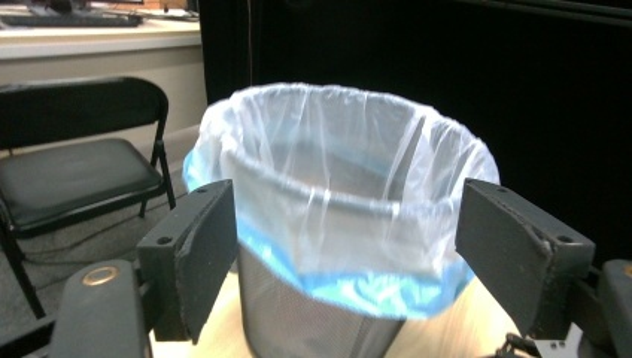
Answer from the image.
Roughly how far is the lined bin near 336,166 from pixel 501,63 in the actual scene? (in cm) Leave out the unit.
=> 98.7
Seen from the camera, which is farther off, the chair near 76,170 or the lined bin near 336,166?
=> chair
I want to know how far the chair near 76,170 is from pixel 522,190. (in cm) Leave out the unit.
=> 156.6
